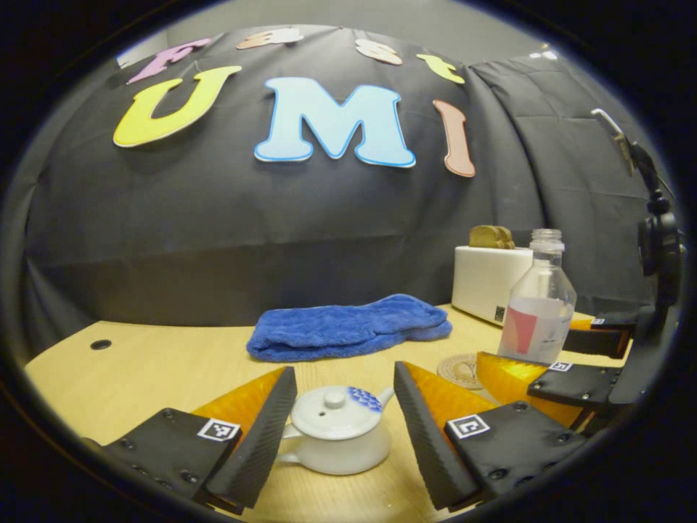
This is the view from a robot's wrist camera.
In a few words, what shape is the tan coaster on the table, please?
Flat and round

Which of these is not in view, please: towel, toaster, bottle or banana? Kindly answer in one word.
Banana

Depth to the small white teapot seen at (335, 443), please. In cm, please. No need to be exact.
9 centimeters.

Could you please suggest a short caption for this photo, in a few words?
Gripper reaching around a white teapot

